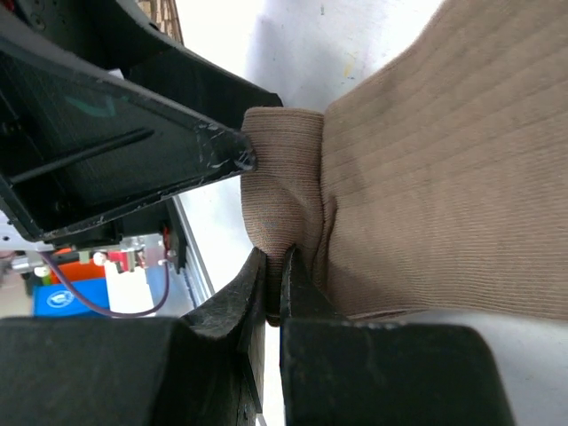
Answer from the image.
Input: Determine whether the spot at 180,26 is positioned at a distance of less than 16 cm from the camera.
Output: no
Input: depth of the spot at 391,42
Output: 11.2 cm
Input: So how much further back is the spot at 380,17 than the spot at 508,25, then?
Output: 3.5 cm
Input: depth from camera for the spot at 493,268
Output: 9.0 cm
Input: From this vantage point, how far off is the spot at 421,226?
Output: 11.0 cm
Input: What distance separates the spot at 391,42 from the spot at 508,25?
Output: 3.9 cm
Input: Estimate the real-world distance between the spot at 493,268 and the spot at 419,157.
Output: 3.8 cm
